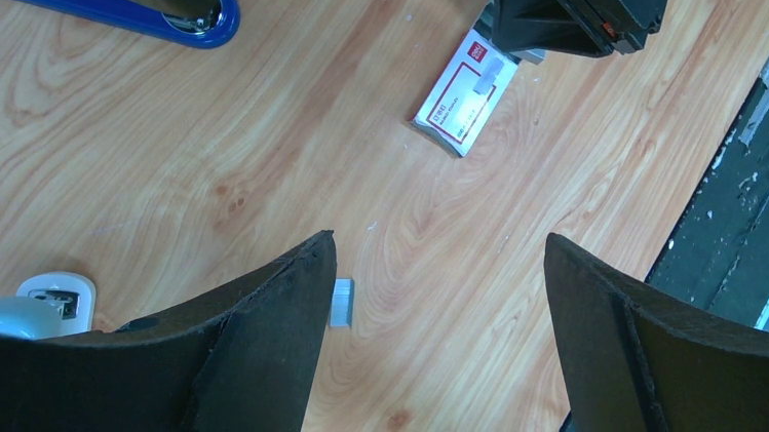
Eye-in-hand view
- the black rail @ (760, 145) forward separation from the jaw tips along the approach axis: 18 cm
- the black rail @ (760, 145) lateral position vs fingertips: Right 26 cm
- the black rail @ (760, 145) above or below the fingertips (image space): Above
